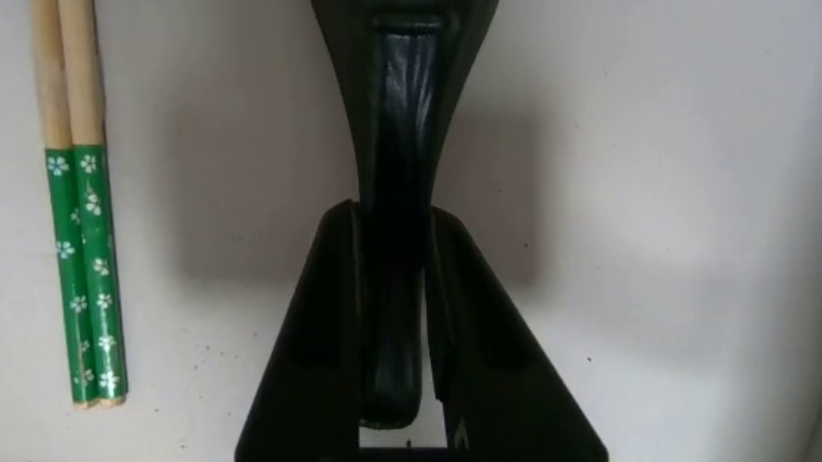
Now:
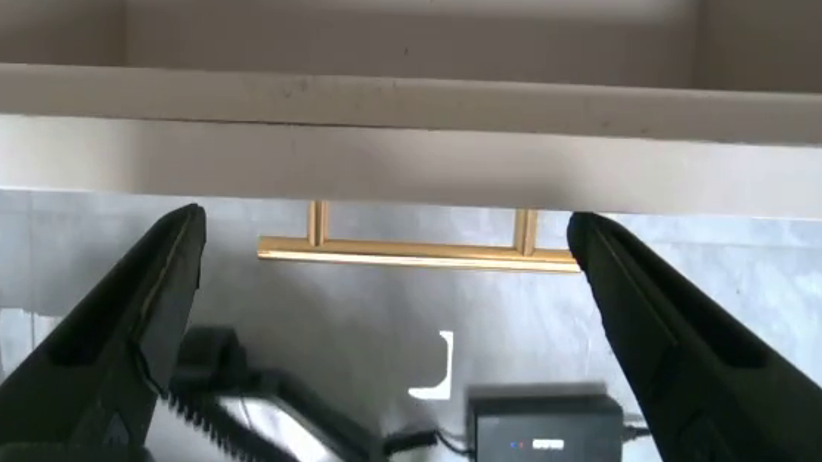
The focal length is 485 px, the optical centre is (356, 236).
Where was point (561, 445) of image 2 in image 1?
out of view
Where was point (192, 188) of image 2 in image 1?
moved
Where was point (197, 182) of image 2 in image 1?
moved
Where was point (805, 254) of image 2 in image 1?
out of view
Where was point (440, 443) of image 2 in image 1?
out of view
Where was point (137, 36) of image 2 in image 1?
out of view
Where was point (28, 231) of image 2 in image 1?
out of view
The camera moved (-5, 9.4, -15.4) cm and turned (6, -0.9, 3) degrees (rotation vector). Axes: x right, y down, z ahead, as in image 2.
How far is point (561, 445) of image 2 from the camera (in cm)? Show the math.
In image 1: out of view, so can't triangulate
Depth ≈ 71.2 cm
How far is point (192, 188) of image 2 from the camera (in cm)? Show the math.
In image 1: it moved, so can't triangulate
Depth ≈ 11.9 cm
